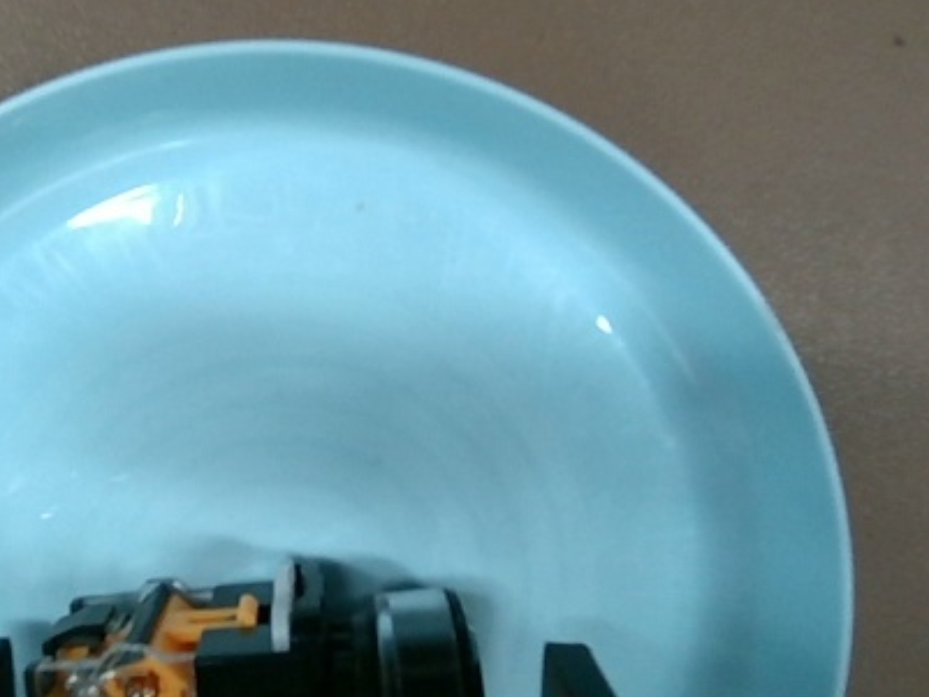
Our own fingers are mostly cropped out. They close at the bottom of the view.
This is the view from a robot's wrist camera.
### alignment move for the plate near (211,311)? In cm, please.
left by 1.0 centimetres, up by 7.1 centimetres

